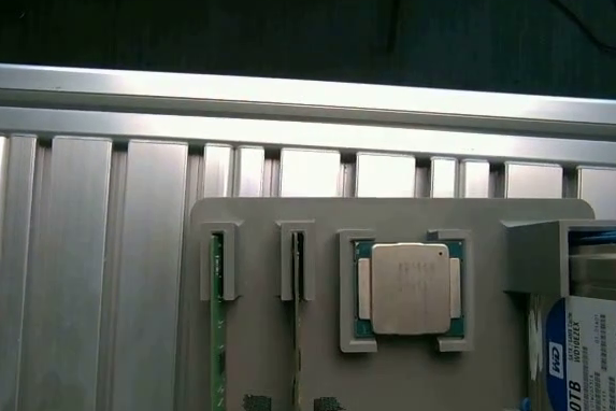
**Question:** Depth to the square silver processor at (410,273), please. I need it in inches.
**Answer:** 7.8 in

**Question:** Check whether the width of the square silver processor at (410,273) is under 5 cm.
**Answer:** yep

